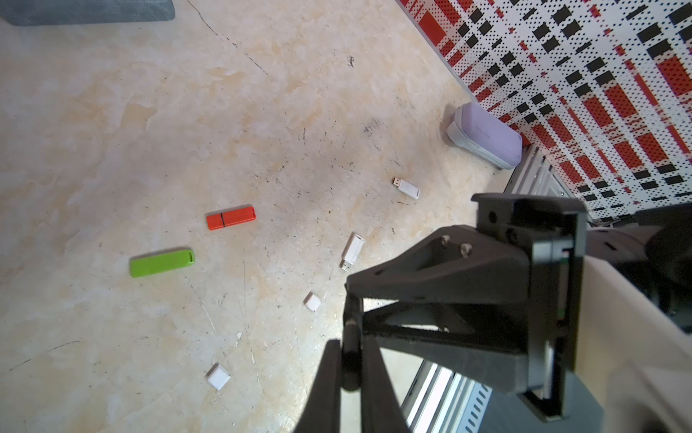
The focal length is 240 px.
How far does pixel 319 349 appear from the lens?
329 millimetres

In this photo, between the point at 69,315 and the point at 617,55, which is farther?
the point at 617,55

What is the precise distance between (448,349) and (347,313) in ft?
0.164

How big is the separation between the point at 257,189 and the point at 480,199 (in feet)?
0.914

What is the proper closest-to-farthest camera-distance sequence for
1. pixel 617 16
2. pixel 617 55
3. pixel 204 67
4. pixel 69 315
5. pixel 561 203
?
pixel 561 203, pixel 69 315, pixel 204 67, pixel 617 16, pixel 617 55

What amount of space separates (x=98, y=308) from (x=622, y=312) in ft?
1.309

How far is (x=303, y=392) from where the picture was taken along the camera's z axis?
1.023ft

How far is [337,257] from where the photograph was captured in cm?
36.2

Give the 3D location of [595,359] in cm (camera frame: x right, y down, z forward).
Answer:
(10.3, 5.7, 10.2)

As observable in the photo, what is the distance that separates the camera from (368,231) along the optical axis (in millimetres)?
389

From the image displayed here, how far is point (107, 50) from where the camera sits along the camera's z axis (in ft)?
0.965

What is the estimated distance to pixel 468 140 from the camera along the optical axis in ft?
1.556

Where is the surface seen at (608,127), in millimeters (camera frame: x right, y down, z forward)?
(540, -169, 507)

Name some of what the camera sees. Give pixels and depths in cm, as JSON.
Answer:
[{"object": "lilac case", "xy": [487, 137], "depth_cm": 48.0}, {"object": "green drive", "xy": [163, 262], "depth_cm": 27.2}, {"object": "red drive", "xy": [231, 218], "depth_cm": 30.8}]

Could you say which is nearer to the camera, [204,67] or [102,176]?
[102,176]

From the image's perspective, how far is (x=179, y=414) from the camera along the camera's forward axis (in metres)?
0.260

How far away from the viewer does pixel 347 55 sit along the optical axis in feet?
1.434

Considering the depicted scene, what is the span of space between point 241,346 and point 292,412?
0.331 feet
